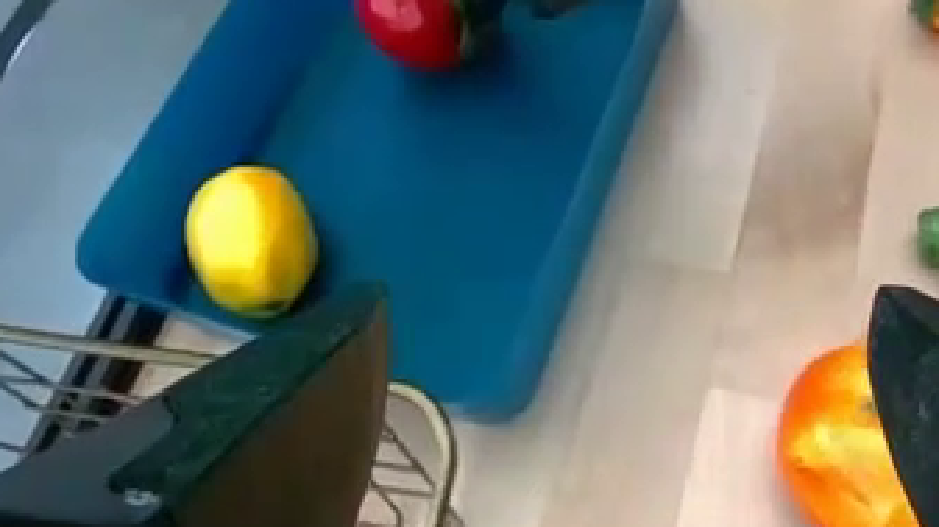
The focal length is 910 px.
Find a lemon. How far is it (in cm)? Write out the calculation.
Position in the image: (249, 227)
Edges: (197, 270), (306, 215)
Span in the image = √((306 − 197)² + (270 − 215)²) = 122 px
Physical span ≈ 4.8 cm
Distance = focal length × physical span / span in the image = 910 × 4.8 / 122 = 35.8 cm
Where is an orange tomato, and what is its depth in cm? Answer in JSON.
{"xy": [837, 464], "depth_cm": 27.9}
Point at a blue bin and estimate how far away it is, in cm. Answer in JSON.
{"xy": [452, 168], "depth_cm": 41.9}
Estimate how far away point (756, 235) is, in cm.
37.7
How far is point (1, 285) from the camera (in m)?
1.46
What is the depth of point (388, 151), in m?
0.43
